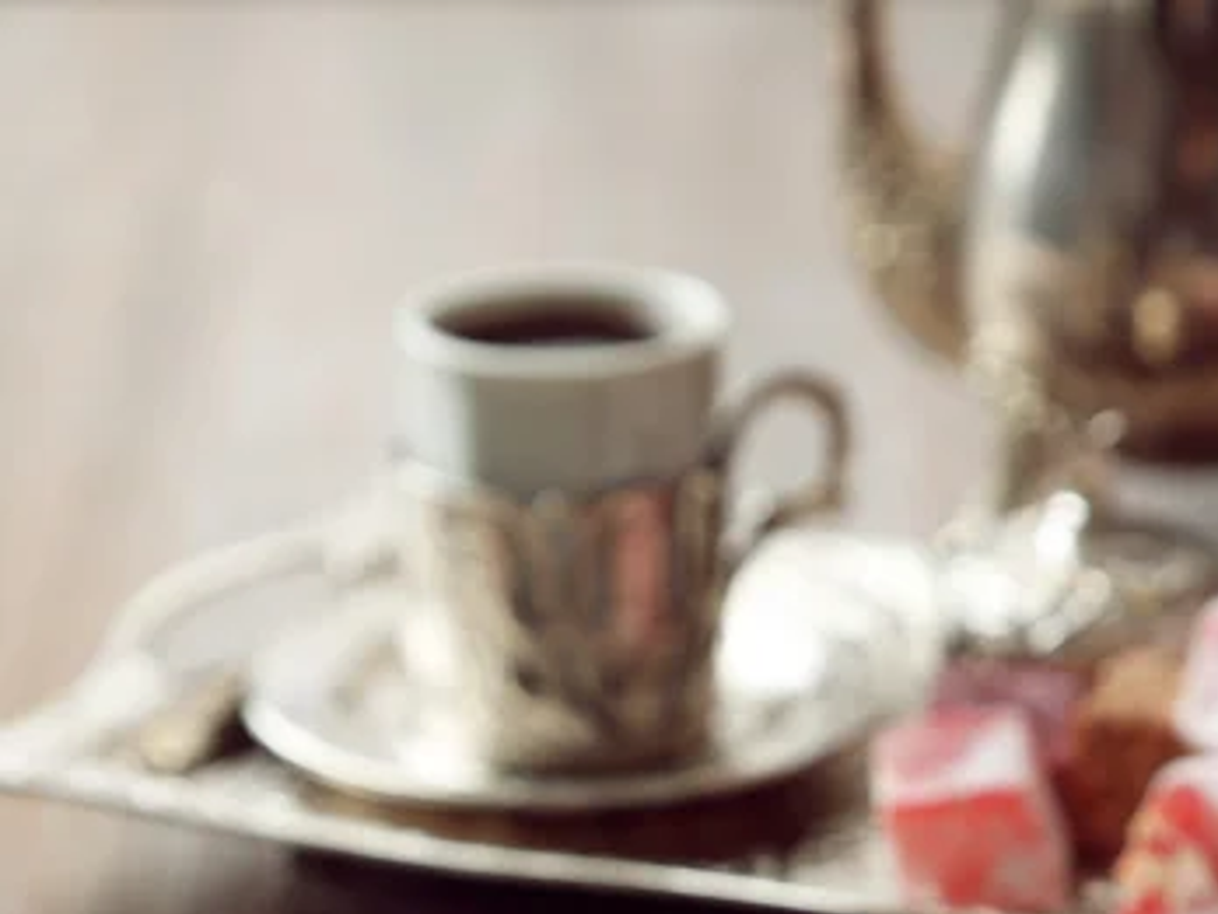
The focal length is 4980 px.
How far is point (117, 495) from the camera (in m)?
1.06
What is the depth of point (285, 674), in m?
0.90
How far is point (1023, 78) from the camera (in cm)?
92.1
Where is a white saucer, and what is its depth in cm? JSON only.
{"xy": [771, 688], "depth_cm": 90.5}
